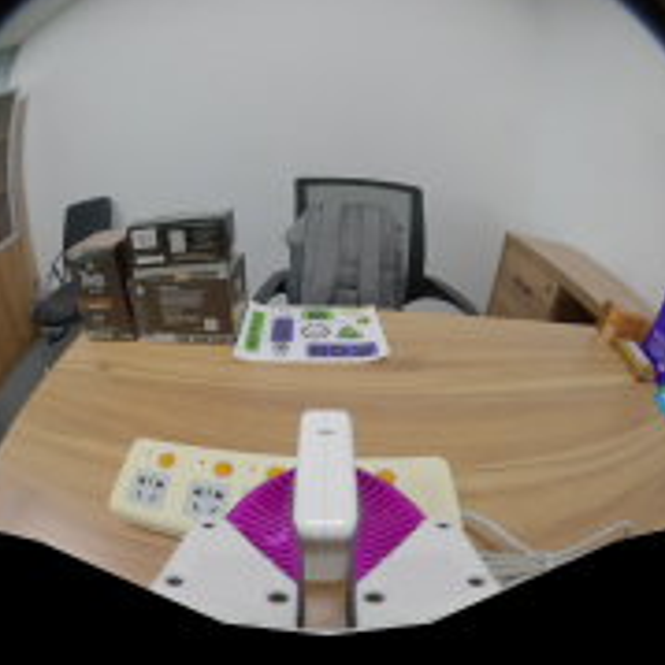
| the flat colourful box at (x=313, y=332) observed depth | 45 cm |
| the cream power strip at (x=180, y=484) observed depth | 20 cm |
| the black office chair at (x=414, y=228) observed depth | 97 cm |
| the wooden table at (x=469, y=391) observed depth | 36 cm |
